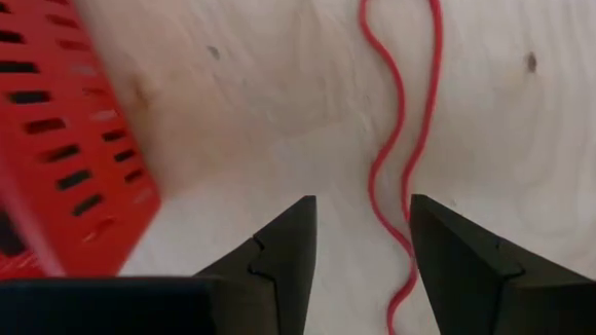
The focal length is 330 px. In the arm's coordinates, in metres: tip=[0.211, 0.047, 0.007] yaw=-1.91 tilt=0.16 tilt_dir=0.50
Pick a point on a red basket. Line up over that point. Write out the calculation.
Red basket: pixel (80, 199)
Spot straight below the gripper: (363, 194)
Gap right in the picture: about -0.072 m
Gap up in the picture: about 0.011 m
Picture right, in the arm's axes = (cos(yaw), sin(yaw)) = (cos(-1.91), sin(-1.91)) = (-0.333, -0.943)
Picture up, in the arm's axes = (-sin(yaw), cos(yaw)) = (0.943, -0.333)
Move = gap right * picture right + gap up * picture up = -0.072 * (-0.333, -0.943) + 0.011 * (0.943, -0.333) = (0.034, 0.064) m
Goal = tip + move = (0.211, 0.047) + (0.034, 0.064) = (0.245, 0.111) m
Length of the move = sqrt(0.034^2 + 0.064^2) = 0.072 m
Lined up to begin with (within 0.02 m)? 0.072 >= 0.02, so no
